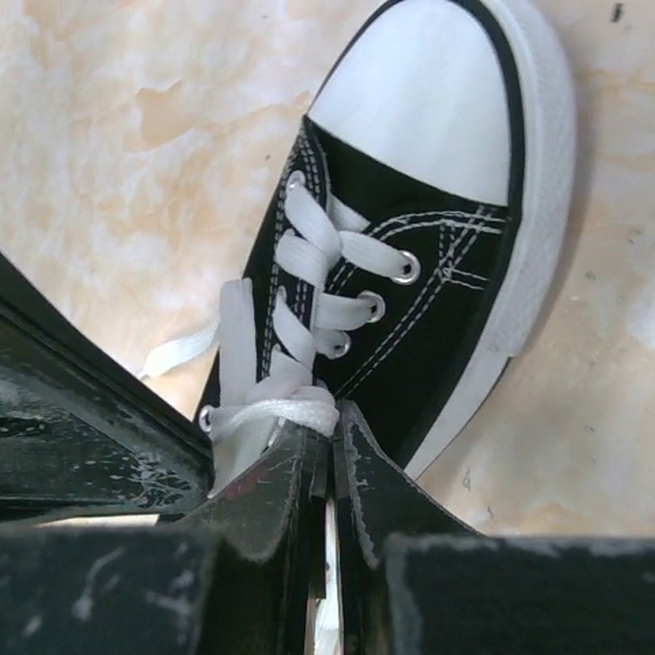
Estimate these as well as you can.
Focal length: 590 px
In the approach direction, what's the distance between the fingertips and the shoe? Approx. 0.033m.
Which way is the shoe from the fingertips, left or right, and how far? Right: 0.014m.
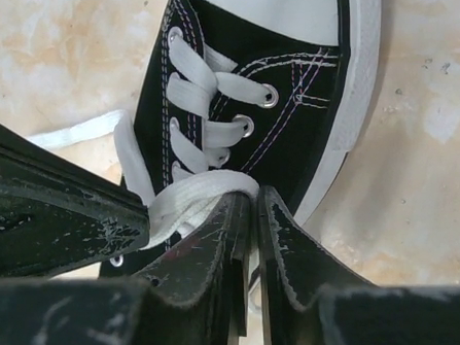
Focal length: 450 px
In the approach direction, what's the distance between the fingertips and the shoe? Approx. 0.034m.
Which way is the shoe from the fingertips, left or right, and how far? Right: 0.001m.
